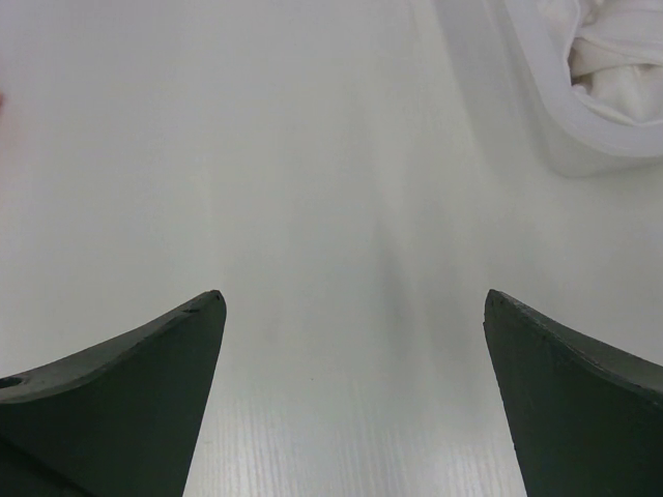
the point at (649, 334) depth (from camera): 24.7cm
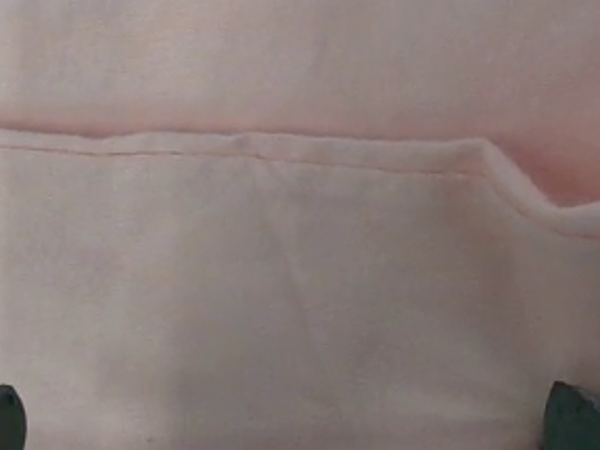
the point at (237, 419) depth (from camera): 16.3cm
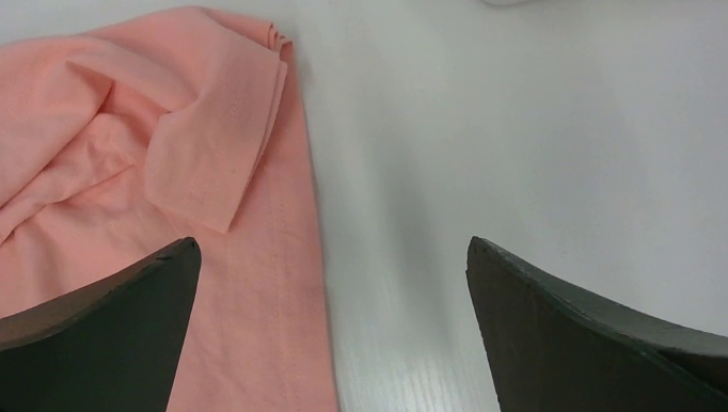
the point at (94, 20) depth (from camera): 25.7cm
